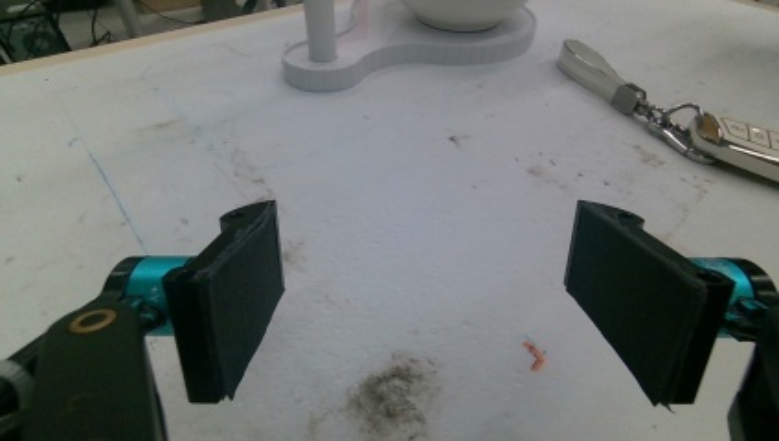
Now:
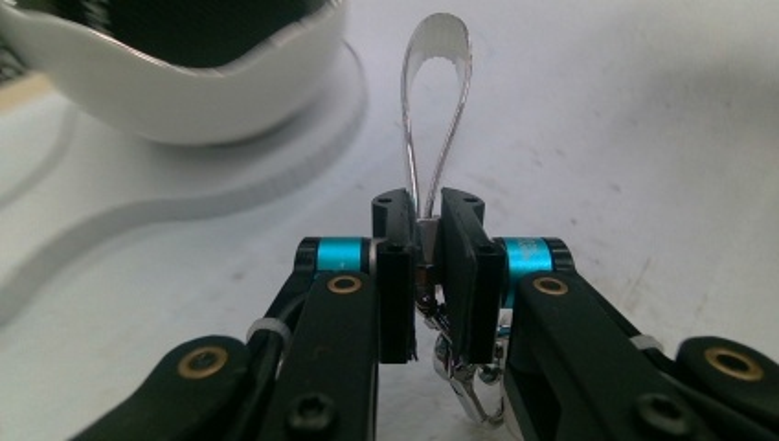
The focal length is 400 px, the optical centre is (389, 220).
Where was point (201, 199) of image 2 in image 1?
[454, 50]
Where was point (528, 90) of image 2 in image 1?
[637, 43]
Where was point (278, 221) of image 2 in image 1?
[495, 71]
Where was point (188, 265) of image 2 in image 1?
[448, 80]
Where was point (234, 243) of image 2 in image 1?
[472, 76]
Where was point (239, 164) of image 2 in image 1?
[474, 39]
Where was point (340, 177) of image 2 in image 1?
[527, 60]
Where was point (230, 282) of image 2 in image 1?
[476, 88]
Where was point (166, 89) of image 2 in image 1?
out of view
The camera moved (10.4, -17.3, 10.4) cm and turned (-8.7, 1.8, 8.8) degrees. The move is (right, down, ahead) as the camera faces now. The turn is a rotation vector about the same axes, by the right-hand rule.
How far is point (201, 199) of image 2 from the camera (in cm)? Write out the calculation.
Match in image 1: (454, 50)
Lens distortion: small
Without the rotation = (454, 50) rotated by (8.7, -1.8, -8.8) degrees = (412, -34)
Shift in y = -34 - 199 = -233 px
Pixels from centre = -34 - 220 = -254 px
Depth = (focal length · move down - pixels from centre · move ahead) / shift = (400 · (-17.3) - (-254) · 10.4) / (-233) = (-6920 - (-2641.6)) / (-233) = -4278.4 / (-233) = 18.4 cm
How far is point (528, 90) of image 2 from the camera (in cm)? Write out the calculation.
Match in image 1: (637, 43)
Lens distortion: small
Without the rotation = (637, 43) rotated by (8.7, -1.8, -8.8) degrees = (605, -70)
Shift in y = -70 - 90 = -160 px
Pixels from centre = -70 - 220 = -290 px
Depth = (focal length · move down - pixels from centre · move ahead) / shift = (400 · (-17.3) - (-290) · 10.4) / (-160) = (-6920 - (-3016)) / (-160) = -3904 / (-160) = 24.4 cm
